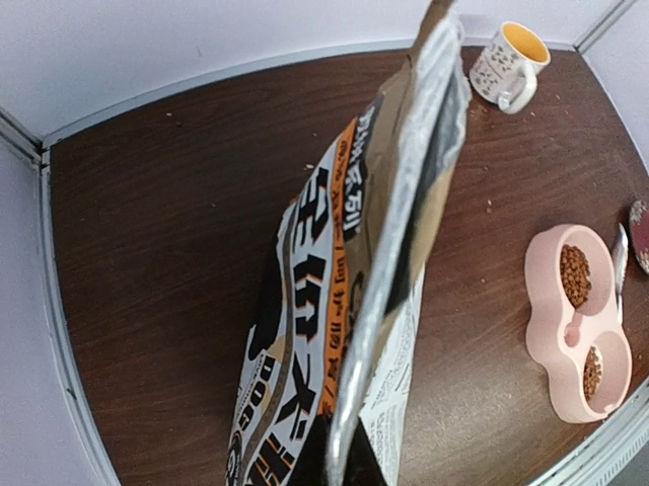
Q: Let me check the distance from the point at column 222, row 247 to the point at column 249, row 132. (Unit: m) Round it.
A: They're about 0.16 m apart.
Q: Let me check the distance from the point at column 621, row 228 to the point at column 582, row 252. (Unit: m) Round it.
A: They're about 0.08 m apart.
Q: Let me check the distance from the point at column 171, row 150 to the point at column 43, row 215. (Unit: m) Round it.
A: They're about 0.22 m apart.
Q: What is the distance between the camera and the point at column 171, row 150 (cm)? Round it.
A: That's 40 cm.
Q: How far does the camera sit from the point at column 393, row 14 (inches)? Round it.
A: About 17 in.
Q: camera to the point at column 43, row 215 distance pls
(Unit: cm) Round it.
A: Its depth is about 36 cm.
